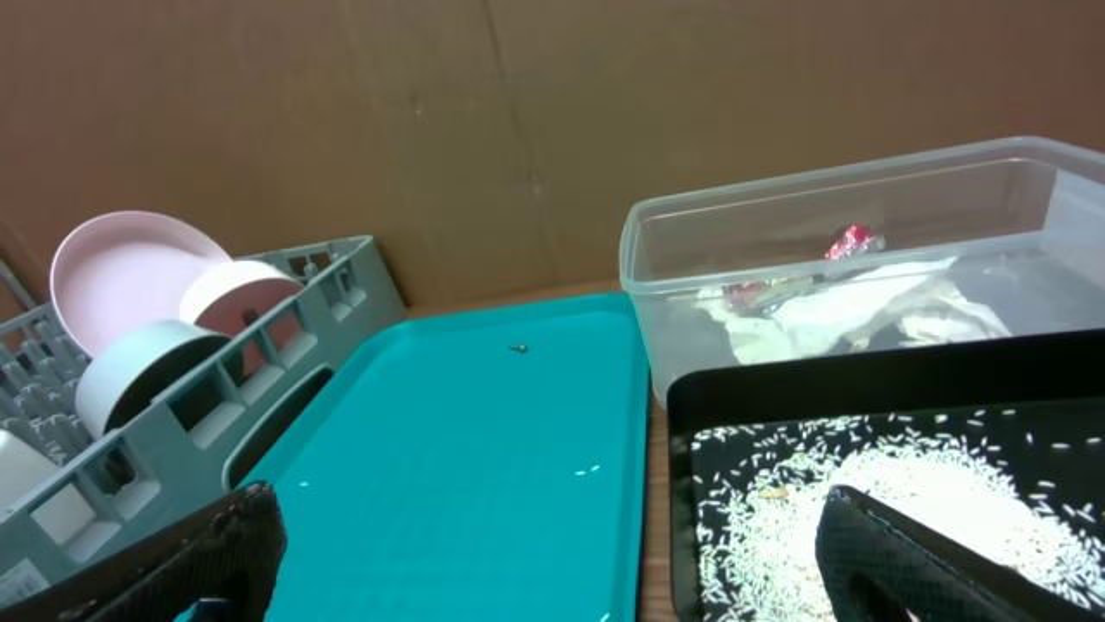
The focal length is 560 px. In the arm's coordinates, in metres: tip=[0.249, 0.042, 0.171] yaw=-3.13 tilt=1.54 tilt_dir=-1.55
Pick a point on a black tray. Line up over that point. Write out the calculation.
Black tray: at (1033, 374)
Spot straight below the gripper: below the picture
Error right in the picture ≈ 0.248 m
Error up in the picture ≈ 0.203 m
Picture right, in the arm's axes = (cos(yaw), sin(yaw)) = (cos(-3.13), sin(-3.13)) = (-1.000, -0.012)
Picture up, in the arm's axes = (-sin(yaw), cos(yaw)) = (0.012, -1.000)
Move = error right · picture right + error up · picture up = 0.248 · (-1.000, -0.012) + 0.203 · (0.012, -1.000) = (-0.246, -0.206) m
New position = tip + move = (0.249, 0.042) + (-0.246, -0.206) = (0.003, -0.164) m
Distance to move = √((-0.246)² + (-0.206)²) = 0.321 m
Lined up to begin with (within 0.02 m)? 0.321 ≥ 0.02, so no
